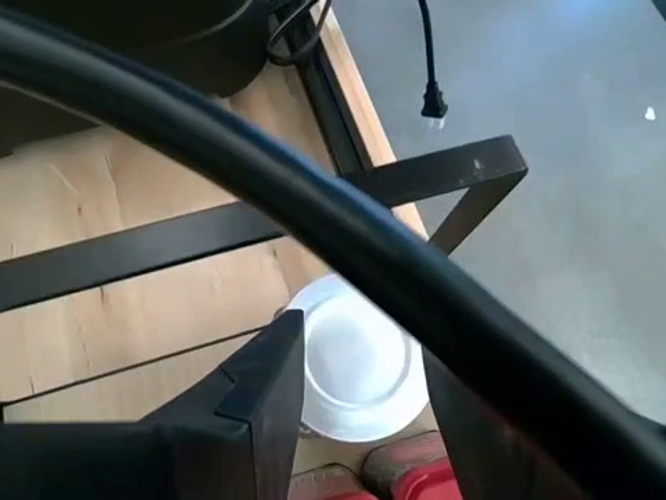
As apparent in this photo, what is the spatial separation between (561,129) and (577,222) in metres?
0.289

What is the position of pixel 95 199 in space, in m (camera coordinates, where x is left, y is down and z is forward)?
(0.152, -0.032, 0.284)

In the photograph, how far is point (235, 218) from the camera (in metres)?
0.098

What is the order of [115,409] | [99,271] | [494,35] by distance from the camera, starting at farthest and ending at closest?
[494,35] > [115,409] > [99,271]

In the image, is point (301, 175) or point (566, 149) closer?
point (301, 175)

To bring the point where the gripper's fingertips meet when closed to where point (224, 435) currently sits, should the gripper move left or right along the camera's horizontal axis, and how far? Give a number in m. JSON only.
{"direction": "left", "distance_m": 0.020}

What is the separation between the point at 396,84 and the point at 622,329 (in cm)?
86.7

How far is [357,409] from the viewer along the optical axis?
0.110 m

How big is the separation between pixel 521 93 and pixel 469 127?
8.12 inches

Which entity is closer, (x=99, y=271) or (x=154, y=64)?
(x=99, y=271)

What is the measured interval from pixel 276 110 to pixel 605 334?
1096mm

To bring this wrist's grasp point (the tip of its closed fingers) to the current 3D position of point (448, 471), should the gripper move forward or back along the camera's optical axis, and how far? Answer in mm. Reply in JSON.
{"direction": "forward", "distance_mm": 24}

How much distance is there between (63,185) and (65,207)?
1.6 centimetres

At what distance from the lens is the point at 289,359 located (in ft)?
0.264

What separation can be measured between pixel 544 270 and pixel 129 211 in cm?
109.2

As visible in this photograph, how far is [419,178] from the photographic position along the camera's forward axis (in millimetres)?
102

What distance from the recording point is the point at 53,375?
0.248 meters

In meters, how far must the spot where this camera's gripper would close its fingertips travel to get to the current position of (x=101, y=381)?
0.158

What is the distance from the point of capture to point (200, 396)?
0.210ft

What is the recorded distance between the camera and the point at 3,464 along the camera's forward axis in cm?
3.5

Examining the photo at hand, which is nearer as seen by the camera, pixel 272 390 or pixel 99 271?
pixel 272 390

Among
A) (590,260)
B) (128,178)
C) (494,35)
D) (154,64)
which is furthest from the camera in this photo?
(494,35)

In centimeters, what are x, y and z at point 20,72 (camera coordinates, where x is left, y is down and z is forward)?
(3.0, -1.7, 4.3)

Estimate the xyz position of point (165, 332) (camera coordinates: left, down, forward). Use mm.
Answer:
(98, 48, 260)

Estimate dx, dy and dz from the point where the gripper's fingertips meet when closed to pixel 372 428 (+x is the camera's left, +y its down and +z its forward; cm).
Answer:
(-0.1, 2.4, 0.1)

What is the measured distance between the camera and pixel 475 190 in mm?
109

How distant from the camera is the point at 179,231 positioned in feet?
0.316
